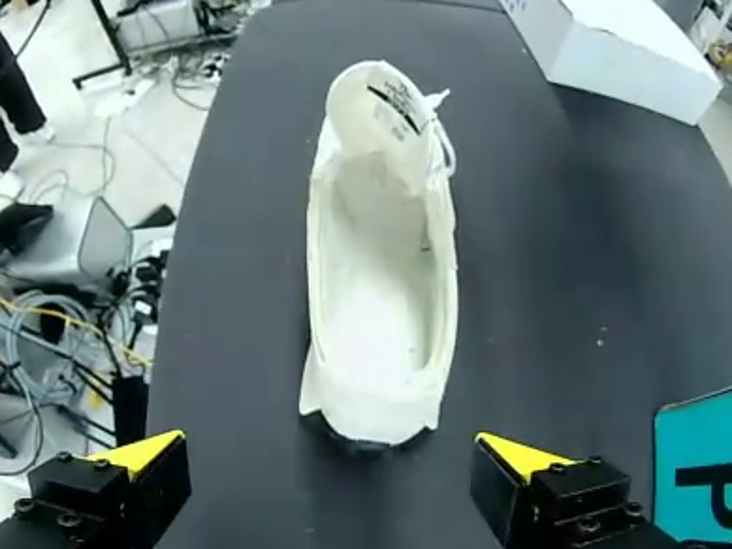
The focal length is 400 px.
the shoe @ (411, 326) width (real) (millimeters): 76
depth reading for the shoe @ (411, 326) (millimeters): 254
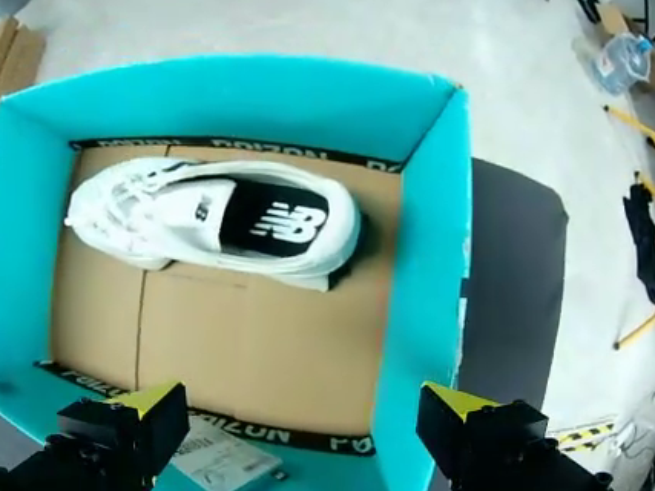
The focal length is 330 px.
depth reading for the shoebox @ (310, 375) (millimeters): 302
